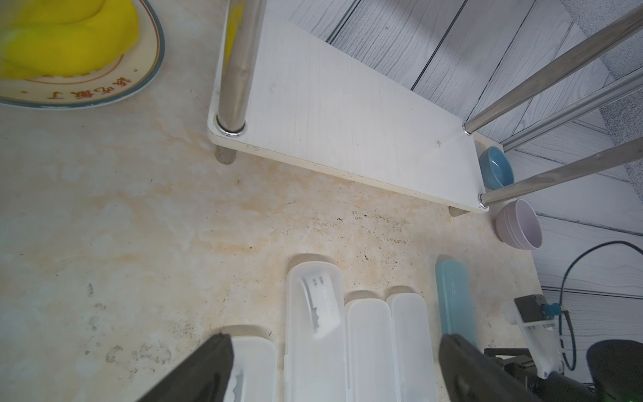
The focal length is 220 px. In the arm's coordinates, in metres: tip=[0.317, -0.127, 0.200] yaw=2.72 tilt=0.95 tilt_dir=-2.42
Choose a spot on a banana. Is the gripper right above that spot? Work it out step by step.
Banana: at (90, 37)
Going straight down, the gripper lands at: (244, 318)
Error right in the picture ≈ -0.168 m
Error up in the picture ≈ 0.220 m
Picture right, in the arm's axes = (cos(yaw), sin(yaw)) = (cos(2.72), sin(2.72)) = (-0.912, 0.409)
Picture up, in the arm's axes = (-sin(yaw), cos(yaw)) = (-0.409, -0.912)
Move = error right × picture right + error up × picture up = -0.168 × (-0.912, 0.409) + 0.220 × (-0.409, -0.912) = (0.063, -0.269) m
New position = tip + move = (0.317, -0.127) + (0.063, -0.269) = (0.380, -0.396) m
Distance to move = √(0.063² + (-0.269)²) = 0.276 m
Lined up (within 0.02 m)? 0.276 ≥ 0.02, so no
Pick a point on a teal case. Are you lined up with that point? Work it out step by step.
Teal case: at (452, 275)
Going straight down, the gripper lands at: (244, 318)
Error right in the picture ≈ 0.377 m
Error up in the picture ≈ 0.062 m
Picture right, in the arm's axes = (cos(yaw), sin(yaw)) = (cos(2.72), sin(2.72)) = (-0.912, 0.409)
Picture up, in the arm's axes = (-sin(yaw), cos(yaw)) = (-0.409, -0.912)
Move = error right × picture right + error up × picture up = 0.377 × (-0.912, 0.409) + 0.062 × (-0.409, -0.912) = (-0.369, 0.098) m
New position = tip + move = (0.317, -0.127) + (-0.369, 0.098) = (-0.052, -0.029) m
Distance to move = √((-0.369)² + 0.098²) = 0.382 m
Lined up (within 0.02 m)? 0.382 ≥ 0.02, so no
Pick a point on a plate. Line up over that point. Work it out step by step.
Plate: at (105, 85)
Going straight down, the gripper lands at: (244, 318)
Error right in the picture ≈ -0.165 m
Error up in the picture ≈ 0.210 m
Picture right, in the arm's axes = (cos(yaw), sin(yaw)) = (cos(2.72), sin(2.72)) = (-0.912, 0.409)
Picture up, in the arm's axes = (-sin(yaw), cos(yaw)) = (-0.409, -0.912)
Move = error right × picture right + error up × picture up = -0.165 × (-0.912, 0.409) + 0.210 × (-0.409, -0.912) = (0.065, -0.259) m
New position = tip + move = (0.317, -0.127) + (0.065, -0.259) = (0.382, -0.386) m
Distance to move = √(0.065² + (-0.259)²) = 0.267 m
Lined up before the move (within 0.02 m)? 0.267 ≥ 0.02, so no
